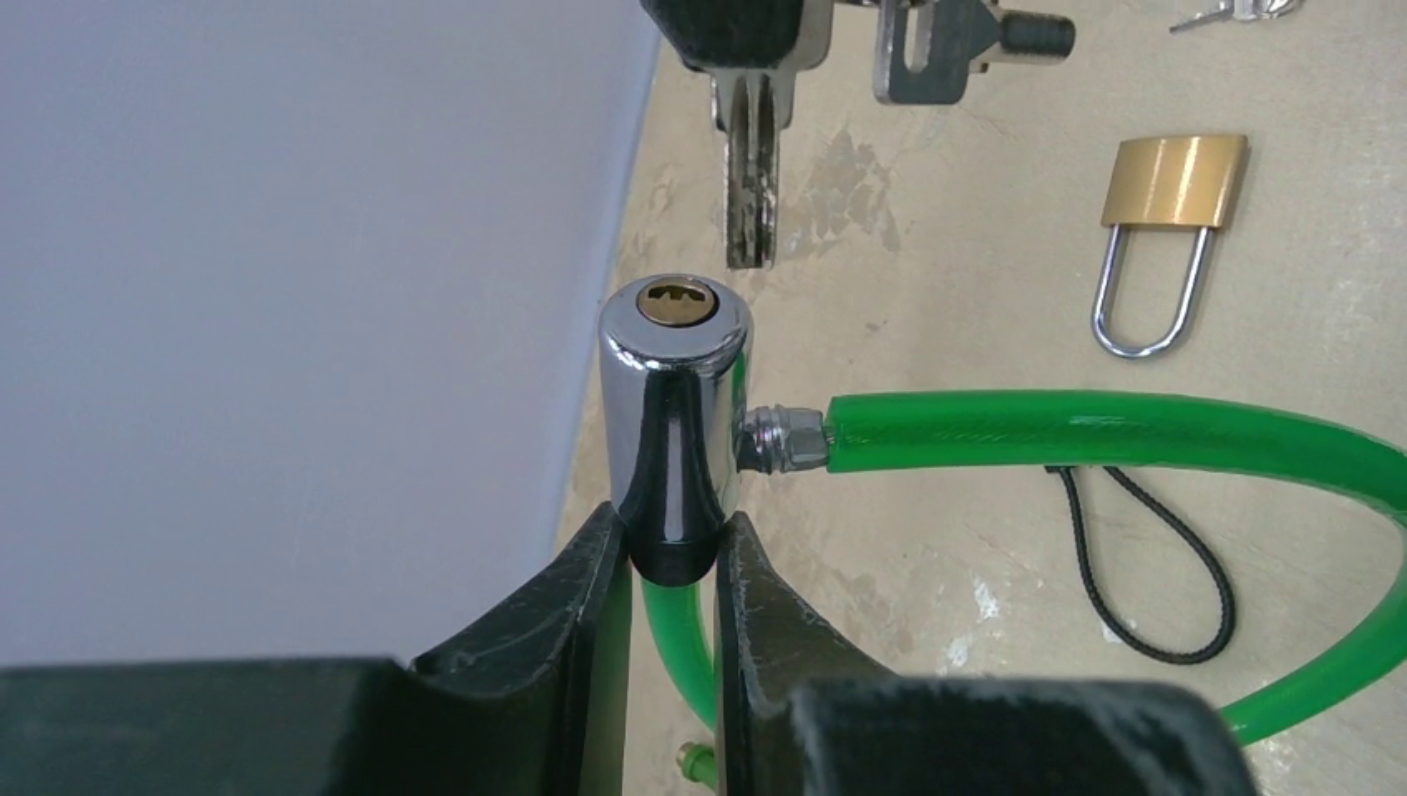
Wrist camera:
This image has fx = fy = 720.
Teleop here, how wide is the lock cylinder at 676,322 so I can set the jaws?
1.9 centimeters.

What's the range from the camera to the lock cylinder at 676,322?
9.4 centimeters.

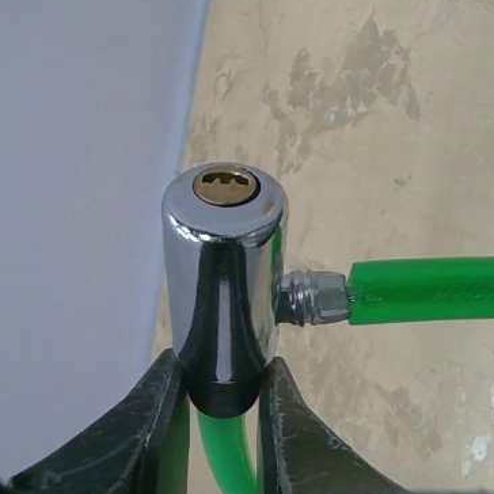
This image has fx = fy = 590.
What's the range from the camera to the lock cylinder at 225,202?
9.4 centimeters.

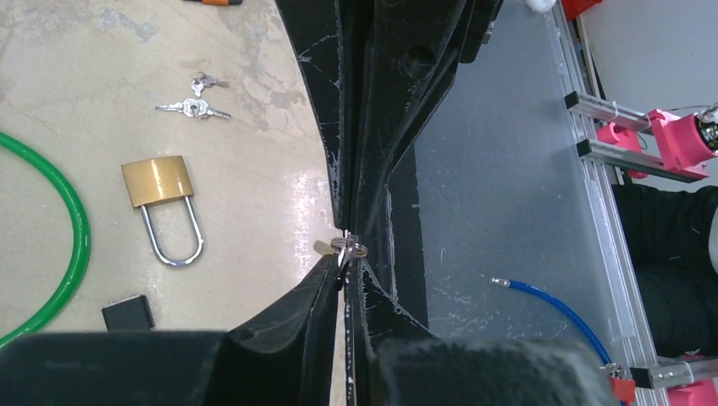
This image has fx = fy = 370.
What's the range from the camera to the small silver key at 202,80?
43.2 centimeters.

